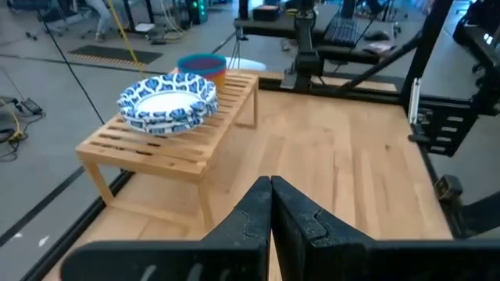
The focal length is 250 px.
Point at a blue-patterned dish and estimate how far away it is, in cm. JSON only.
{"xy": [167, 102], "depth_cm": 52.7}
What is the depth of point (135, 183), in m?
0.617
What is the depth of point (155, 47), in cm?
360.4
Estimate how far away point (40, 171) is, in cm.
179.4
